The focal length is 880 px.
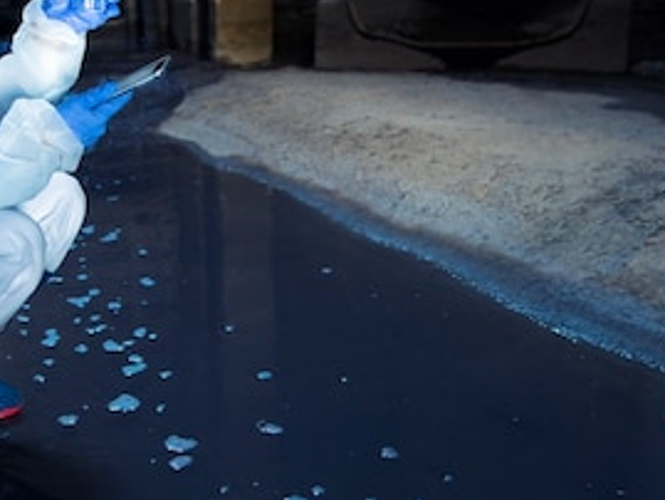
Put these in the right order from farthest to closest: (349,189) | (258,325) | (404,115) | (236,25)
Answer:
(236,25) > (404,115) > (349,189) > (258,325)

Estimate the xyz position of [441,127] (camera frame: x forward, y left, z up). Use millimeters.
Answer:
(4394, -518, 597)

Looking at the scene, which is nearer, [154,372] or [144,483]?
[144,483]

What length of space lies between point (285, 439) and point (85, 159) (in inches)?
126

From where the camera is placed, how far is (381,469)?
1.81 metres

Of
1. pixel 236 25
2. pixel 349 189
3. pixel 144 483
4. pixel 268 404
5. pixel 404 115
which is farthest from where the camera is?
pixel 236 25

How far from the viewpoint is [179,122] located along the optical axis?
5.70m

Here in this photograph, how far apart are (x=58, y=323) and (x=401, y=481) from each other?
3.98 feet

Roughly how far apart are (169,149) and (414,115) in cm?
139

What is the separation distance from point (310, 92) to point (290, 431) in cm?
390

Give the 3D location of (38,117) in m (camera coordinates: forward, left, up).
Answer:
(1.51, 0.52, 0.23)

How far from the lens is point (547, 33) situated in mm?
6817

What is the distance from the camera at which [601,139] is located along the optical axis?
406 cm

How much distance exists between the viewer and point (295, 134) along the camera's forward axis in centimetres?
479

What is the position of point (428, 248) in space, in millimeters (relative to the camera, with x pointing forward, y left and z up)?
(3217, -337, 3)

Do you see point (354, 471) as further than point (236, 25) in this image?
No

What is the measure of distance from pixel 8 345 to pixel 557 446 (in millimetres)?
1430

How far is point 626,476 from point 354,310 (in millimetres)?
1002

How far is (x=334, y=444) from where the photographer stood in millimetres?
1895

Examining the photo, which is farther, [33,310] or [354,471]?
[33,310]

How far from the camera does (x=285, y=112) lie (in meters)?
5.19

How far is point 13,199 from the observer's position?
4.91 ft

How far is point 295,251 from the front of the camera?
3.18 metres
